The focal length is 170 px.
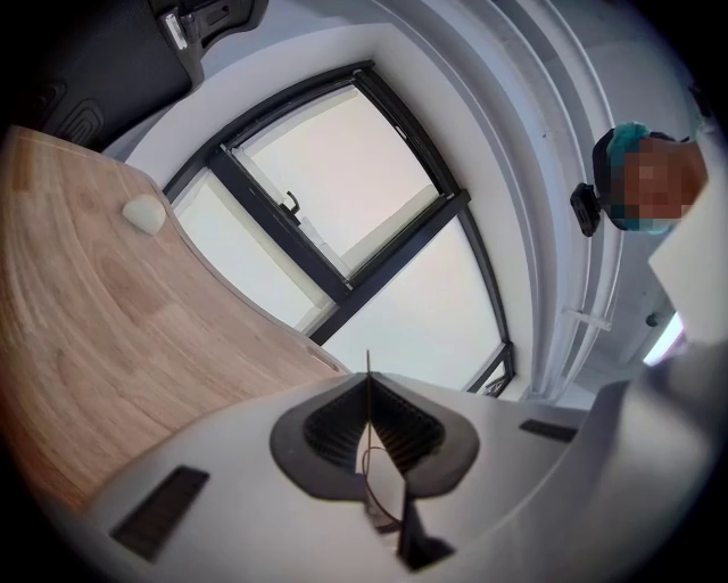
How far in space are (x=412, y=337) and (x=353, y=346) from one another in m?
0.377

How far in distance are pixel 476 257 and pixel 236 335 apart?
1.302 meters

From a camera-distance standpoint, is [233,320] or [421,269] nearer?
[233,320]

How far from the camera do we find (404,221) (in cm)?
81.5

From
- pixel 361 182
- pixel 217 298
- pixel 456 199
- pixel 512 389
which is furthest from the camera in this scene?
pixel 512 389

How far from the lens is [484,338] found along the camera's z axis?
52.42 inches

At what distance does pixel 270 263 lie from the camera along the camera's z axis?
25.55 inches

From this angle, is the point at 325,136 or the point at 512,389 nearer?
the point at 325,136

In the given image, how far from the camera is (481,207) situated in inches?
31.35

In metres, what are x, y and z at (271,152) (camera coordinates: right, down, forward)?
(-0.387, -0.570, 0.546)

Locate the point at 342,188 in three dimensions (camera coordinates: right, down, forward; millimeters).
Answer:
(-96, -443, 685)

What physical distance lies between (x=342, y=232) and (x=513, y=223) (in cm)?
86.9

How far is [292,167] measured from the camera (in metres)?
0.595

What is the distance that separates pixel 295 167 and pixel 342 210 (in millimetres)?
273

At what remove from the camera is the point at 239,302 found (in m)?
0.289

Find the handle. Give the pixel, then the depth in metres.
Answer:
(292, 211), 0.625 metres

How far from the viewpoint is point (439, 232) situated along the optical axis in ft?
2.982

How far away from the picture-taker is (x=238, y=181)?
497 millimetres
